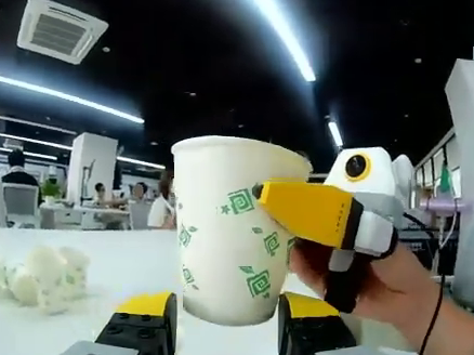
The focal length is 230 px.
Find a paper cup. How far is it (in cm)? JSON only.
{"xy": [233, 249], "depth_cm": 9.5}
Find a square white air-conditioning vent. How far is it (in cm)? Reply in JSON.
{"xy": [69, 28], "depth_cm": 136.4}
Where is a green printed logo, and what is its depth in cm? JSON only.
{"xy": [258, 281], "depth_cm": 9.7}
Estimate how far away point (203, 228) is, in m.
0.097
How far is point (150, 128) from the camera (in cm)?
436.4
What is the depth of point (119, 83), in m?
2.804
